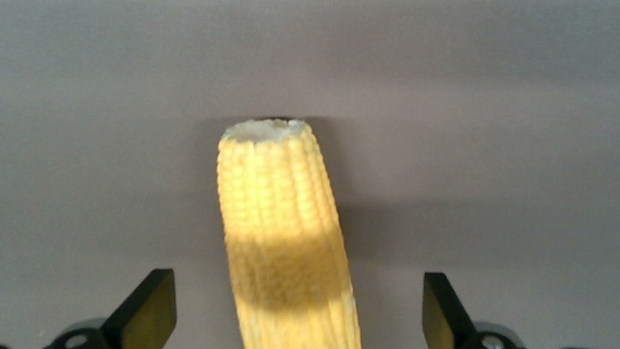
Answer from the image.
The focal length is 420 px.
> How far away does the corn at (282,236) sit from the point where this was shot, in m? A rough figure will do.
Roughly 0.15 m.
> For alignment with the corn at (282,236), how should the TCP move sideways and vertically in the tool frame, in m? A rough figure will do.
0.01 m to the left; 0.02 m up.
